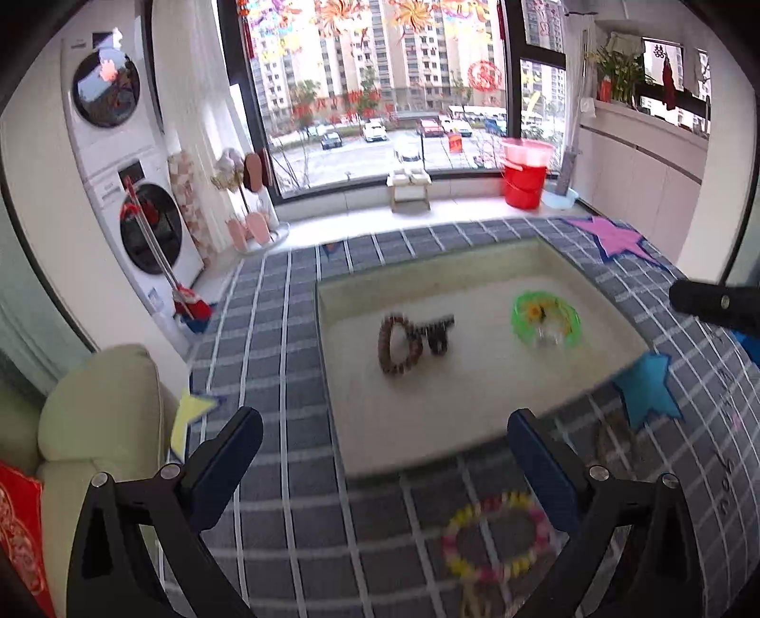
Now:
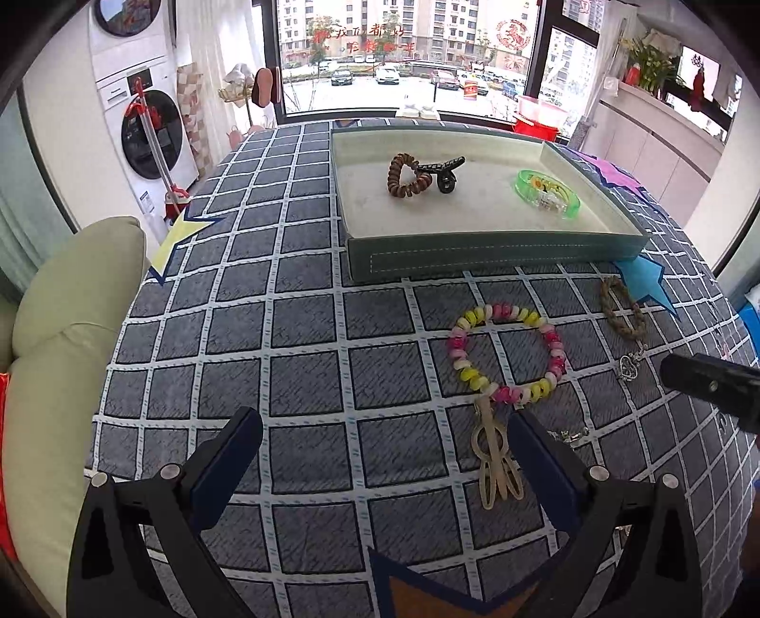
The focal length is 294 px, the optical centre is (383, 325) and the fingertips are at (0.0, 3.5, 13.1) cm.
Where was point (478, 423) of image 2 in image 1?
[465, 601]
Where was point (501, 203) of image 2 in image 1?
[497, 355]
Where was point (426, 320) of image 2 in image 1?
[422, 520]
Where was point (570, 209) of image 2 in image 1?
[570, 336]
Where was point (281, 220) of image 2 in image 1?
[282, 410]
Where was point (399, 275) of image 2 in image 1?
[397, 472]
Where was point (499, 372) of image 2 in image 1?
[485, 557]
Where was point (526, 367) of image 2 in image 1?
[510, 547]
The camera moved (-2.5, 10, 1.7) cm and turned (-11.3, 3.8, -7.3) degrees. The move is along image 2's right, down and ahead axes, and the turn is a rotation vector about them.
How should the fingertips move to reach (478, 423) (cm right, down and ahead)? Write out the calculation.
Same point in image 1: (465, 601)
Lens distortion: too large to triangulate
Depth by eye ~ 13.2 cm
Right of the camera ~ 4.6 cm
Down from the camera ~ 4.8 cm
Offset = (right, down, depth) - fingertips = (4.6, 4.8, 13.2) - (0.0, 3.5, 13.1) = (4.6, 1.3, 0.1) cm
Would closing now pinch that exact spot? maybe
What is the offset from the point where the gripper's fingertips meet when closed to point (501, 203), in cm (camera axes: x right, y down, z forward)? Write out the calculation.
Same point in image 1: (497, 355)
Lens distortion: too large to triangulate
Depth by eye ~ 24.0 cm
Right of the camera ~ 11.0 cm
Down from the camera ~ -11.3 cm
Offset = (right, down, depth) - fingertips = (11.0, -11.3, 24.0) - (0.0, 3.5, 13.1) = (11.0, -14.8, 10.9) cm
Would closing now pinch that exact spot? no
